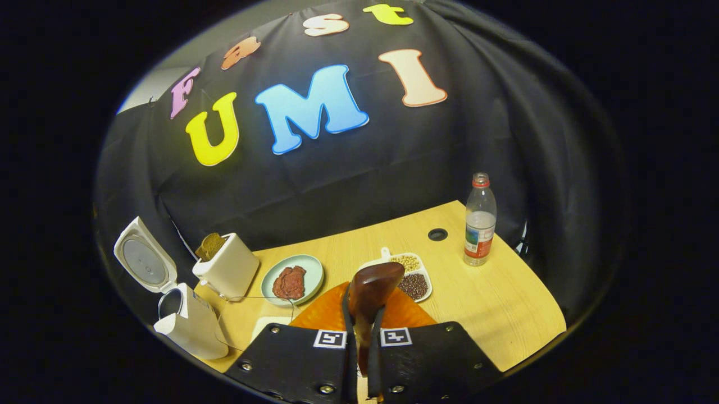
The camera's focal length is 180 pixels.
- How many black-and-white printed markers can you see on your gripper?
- Two
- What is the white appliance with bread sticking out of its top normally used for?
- Toasting bread
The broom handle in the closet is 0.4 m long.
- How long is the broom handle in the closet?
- 0.4 m
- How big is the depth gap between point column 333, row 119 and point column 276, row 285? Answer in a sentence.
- In this image, point column 333, row 119 is behind point column 276, row 285 by roughly 0.090 m.
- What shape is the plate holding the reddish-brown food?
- The plate is round.
